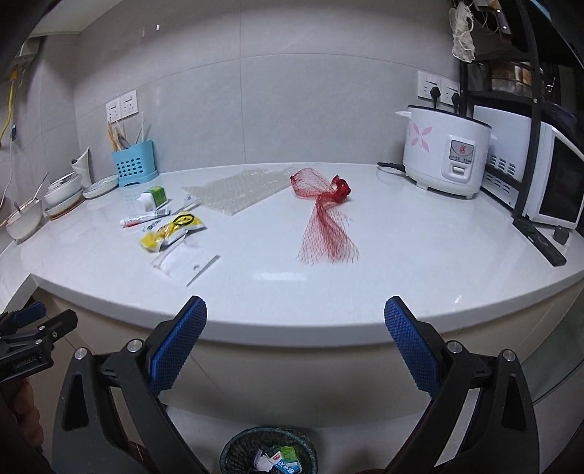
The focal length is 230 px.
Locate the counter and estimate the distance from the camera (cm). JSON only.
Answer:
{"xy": [402, 263], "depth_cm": 25.1}

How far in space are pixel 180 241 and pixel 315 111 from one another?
0.50 meters

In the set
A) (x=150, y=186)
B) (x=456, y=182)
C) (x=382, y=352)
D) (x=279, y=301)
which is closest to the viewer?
(x=279, y=301)

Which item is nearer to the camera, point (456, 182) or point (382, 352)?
point (382, 352)

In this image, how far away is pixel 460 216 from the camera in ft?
1.18

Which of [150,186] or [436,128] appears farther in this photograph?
[150,186]

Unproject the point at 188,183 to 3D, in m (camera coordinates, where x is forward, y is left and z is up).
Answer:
(0.530, 0.284, 0.144)

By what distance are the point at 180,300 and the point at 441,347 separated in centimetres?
22.5

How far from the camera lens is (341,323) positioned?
18.6 centimetres

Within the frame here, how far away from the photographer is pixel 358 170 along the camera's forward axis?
22.72 inches

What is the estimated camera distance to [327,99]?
538 mm

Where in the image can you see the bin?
[234, 452]

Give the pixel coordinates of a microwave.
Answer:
[548,182]

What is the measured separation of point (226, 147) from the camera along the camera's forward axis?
0.62 m

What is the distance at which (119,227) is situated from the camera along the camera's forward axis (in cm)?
34.5

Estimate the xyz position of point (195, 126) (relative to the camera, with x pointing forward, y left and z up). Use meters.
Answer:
(0.580, 0.313, 0.342)

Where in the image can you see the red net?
(327, 222)

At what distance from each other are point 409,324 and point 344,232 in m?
0.23

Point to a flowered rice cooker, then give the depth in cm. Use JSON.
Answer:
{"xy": [447, 150], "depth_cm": 37.3}

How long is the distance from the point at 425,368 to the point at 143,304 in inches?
9.93

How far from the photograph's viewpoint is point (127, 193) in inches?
20.77

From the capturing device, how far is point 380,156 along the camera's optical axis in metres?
0.62
